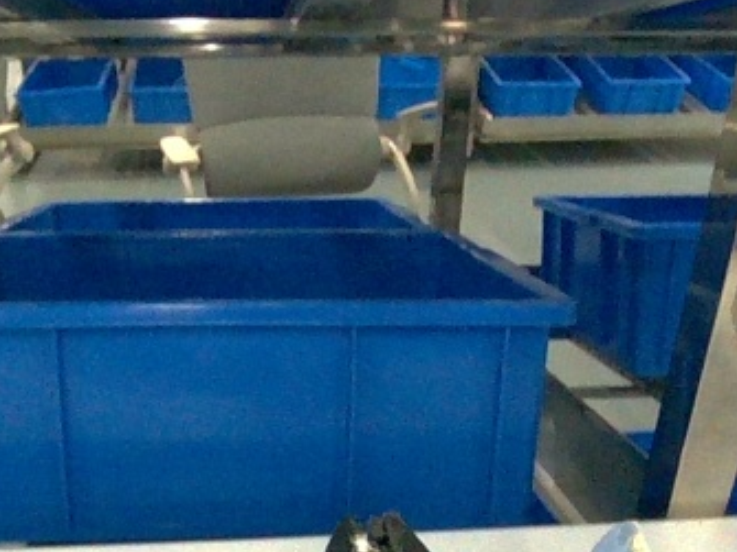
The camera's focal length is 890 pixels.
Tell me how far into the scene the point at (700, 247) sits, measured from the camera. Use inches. Approx. 20.7 in
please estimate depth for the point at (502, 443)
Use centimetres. Approx. 61.3 cm
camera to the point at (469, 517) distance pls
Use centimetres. Approx. 62.4 cm
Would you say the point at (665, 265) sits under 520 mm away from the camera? Nope
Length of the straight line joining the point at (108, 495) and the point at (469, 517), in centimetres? Approx. 25.2 cm
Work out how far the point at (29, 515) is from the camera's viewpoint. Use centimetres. Approx. 57.7 cm
